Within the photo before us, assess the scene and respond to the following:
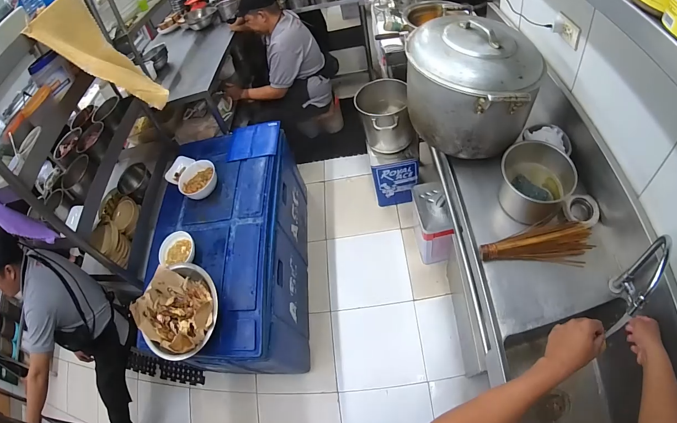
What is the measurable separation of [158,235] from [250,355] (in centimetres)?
66.7

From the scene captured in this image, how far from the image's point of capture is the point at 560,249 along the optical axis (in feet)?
2.136

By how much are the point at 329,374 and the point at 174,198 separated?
1016 mm

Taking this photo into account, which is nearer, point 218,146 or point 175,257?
point 175,257

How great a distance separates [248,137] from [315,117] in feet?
1.532

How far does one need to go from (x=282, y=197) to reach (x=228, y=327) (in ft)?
1.899

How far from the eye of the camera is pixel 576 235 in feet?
2.102

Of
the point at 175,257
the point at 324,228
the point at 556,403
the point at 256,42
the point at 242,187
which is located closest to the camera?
the point at 556,403

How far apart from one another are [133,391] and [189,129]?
1424 mm

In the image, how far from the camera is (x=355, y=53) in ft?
7.378

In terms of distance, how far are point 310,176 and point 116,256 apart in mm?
1176

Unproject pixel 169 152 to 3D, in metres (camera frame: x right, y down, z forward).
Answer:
(-0.859, -0.271, 1.547)

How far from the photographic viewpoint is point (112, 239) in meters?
1.072

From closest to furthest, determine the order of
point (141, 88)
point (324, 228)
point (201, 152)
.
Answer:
point (141, 88) < point (201, 152) < point (324, 228)

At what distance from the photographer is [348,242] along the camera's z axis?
5.539ft

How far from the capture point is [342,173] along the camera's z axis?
1.931 metres

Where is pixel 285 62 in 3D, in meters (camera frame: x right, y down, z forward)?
(-0.273, -0.714, 1.526)

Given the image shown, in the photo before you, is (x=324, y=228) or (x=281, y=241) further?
(x=324, y=228)

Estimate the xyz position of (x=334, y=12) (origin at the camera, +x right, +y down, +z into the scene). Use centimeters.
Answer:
(-9.1, -187.9, 284.5)

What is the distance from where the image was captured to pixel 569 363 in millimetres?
395

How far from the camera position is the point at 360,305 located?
1495 millimetres

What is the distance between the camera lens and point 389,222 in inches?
66.91

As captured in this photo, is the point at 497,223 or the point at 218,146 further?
the point at 218,146
